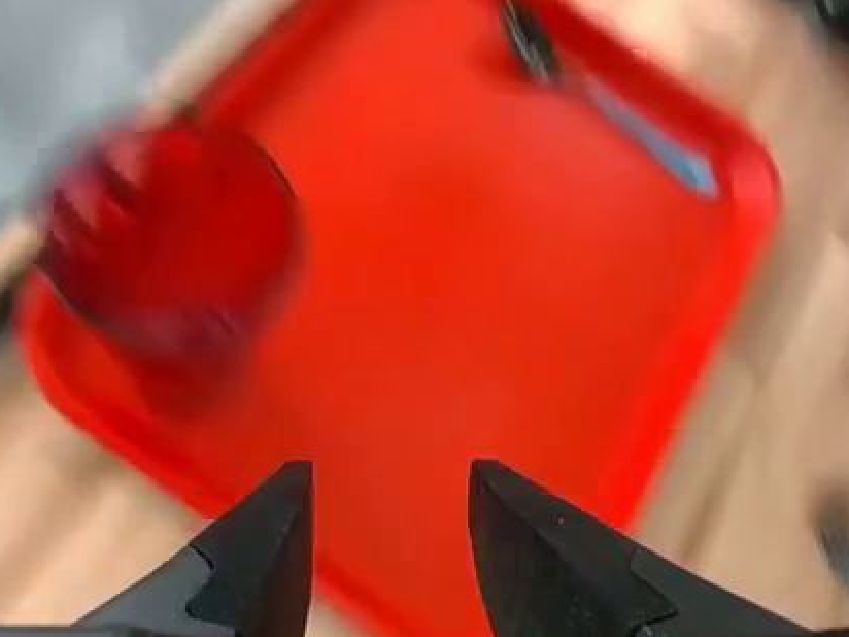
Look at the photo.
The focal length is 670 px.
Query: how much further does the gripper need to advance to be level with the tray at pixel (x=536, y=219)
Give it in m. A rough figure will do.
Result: 0.37 m
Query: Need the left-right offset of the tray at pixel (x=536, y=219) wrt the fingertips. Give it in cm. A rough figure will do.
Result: 13 cm to the right
